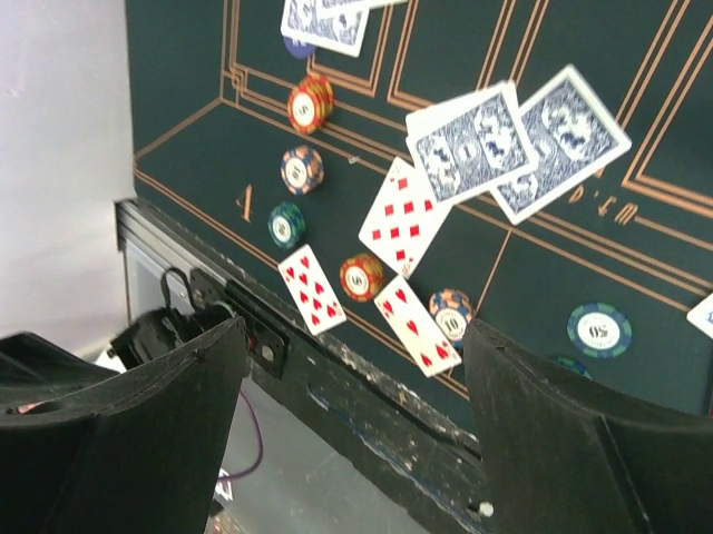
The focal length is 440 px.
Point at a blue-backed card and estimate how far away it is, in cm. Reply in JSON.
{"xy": [575, 134], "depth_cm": 27.4}
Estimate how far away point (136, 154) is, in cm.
63.4
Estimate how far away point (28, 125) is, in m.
0.559
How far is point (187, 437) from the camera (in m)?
0.099
